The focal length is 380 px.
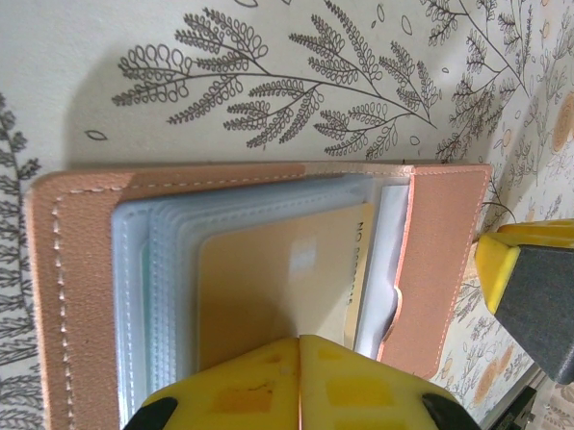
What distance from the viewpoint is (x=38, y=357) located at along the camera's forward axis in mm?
67

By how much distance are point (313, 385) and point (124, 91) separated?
0.061m

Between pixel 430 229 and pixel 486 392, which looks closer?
pixel 430 229

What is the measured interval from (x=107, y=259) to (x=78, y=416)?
0.033 metres

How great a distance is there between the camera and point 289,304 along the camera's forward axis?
91 mm

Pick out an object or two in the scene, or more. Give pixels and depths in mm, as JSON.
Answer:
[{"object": "tan-orange credit card", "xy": [269, 285], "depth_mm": 85}]

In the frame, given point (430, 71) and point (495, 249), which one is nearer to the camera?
point (430, 71)

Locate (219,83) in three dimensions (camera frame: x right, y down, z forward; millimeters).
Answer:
(-14, -27, 76)

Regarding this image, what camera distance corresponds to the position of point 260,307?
85mm

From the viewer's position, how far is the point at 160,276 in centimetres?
7.2

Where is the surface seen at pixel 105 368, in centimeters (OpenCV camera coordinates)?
(-3.6, 3.0, 7.4)

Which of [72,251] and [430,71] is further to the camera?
[430,71]

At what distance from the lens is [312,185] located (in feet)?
0.305

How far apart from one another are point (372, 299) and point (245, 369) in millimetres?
60

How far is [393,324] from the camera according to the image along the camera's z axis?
133 mm

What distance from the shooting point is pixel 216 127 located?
78mm

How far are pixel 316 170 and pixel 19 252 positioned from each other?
66mm

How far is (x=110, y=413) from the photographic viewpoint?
0.077m
